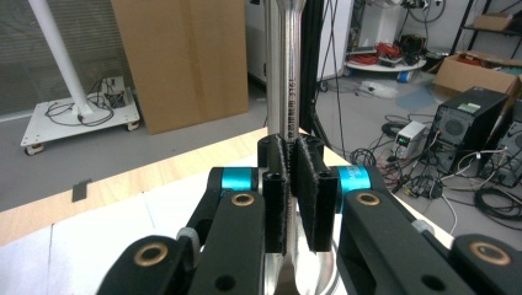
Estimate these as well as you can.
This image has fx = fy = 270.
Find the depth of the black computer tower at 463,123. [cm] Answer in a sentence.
The camera is 124.7 centimetres from the black computer tower at 463,123.
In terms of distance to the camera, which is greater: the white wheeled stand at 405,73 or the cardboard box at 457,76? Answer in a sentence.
The white wheeled stand is more distant.
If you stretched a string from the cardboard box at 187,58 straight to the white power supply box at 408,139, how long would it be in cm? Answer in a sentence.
It comes to 135.3 centimetres.
